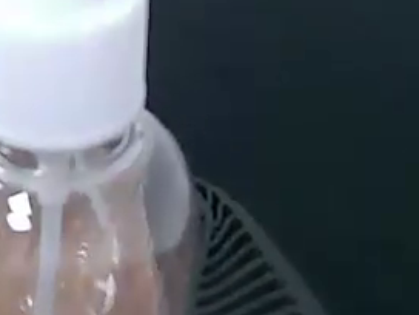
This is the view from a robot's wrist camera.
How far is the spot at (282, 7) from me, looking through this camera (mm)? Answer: 403 mm
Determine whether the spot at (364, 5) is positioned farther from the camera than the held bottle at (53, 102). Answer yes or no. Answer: yes
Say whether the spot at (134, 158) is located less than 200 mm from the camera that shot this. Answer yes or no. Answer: yes
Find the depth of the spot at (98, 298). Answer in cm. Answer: 11.0 cm
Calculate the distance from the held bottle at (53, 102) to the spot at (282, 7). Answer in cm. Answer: 33.0 cm
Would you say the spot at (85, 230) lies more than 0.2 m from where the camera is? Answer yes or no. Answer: no
